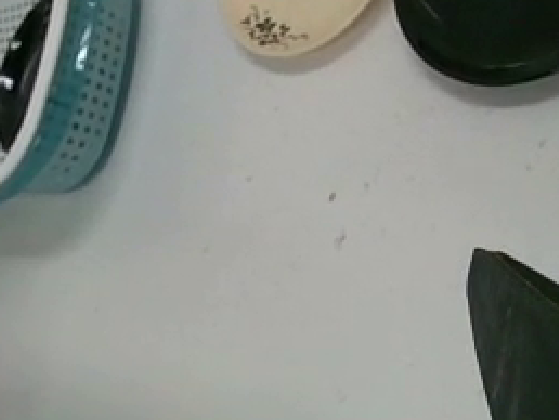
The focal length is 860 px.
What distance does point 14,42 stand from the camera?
0.725 metres

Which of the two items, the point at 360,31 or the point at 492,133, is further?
the point at 360,31

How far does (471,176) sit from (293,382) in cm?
15.4

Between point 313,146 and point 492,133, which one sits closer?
point 492,133

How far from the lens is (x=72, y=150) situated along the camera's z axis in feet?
2.000

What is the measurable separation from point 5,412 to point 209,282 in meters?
0.234

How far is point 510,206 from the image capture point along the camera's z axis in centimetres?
42.5

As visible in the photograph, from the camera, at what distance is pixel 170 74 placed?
0.621 metres

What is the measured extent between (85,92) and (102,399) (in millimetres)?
215

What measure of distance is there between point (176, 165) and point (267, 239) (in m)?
0.106

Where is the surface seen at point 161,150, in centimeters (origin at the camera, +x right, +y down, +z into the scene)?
(-8.5, -4.3, 60.9)

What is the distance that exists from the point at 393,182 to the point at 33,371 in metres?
0.340

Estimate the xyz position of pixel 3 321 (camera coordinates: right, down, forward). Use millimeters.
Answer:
(-226, 91, 698)

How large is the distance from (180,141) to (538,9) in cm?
26.7

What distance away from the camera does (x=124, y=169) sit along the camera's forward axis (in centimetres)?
63.3

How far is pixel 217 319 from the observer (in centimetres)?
54.0

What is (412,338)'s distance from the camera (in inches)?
17.54

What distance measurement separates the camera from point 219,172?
56.5 cm

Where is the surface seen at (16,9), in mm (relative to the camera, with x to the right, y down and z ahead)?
(-246, -187, 783)

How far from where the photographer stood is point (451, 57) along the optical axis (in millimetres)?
446
